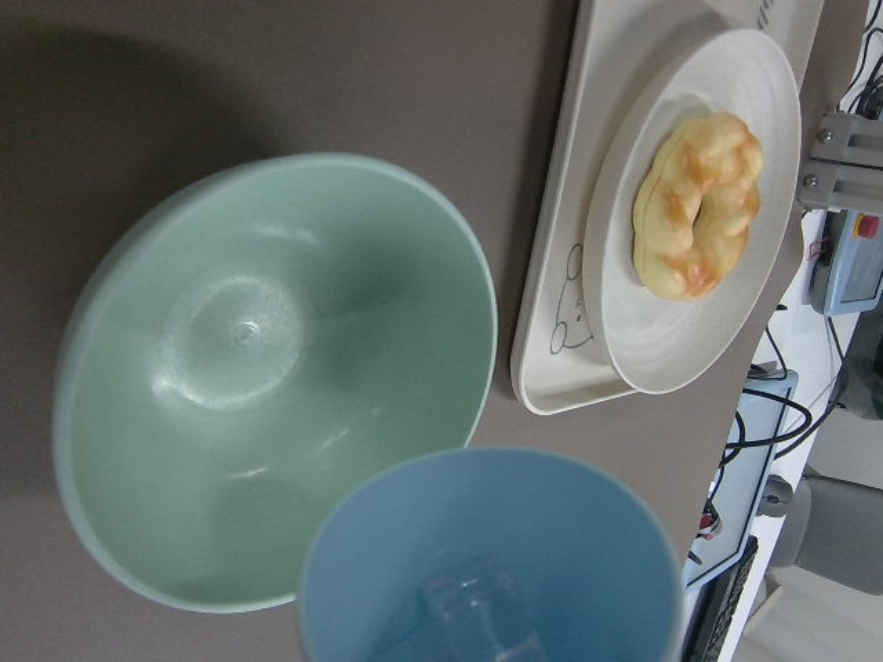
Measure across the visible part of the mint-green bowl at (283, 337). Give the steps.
Actual size ≈ 12.3 cm
Opposite edges: (79, 533), (448, 201)
Size in pixels = √((448 - 79)² + (533 - 201)²) = 496 px
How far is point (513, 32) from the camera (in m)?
0.254
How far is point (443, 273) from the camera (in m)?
0.209
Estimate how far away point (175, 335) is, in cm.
19.9
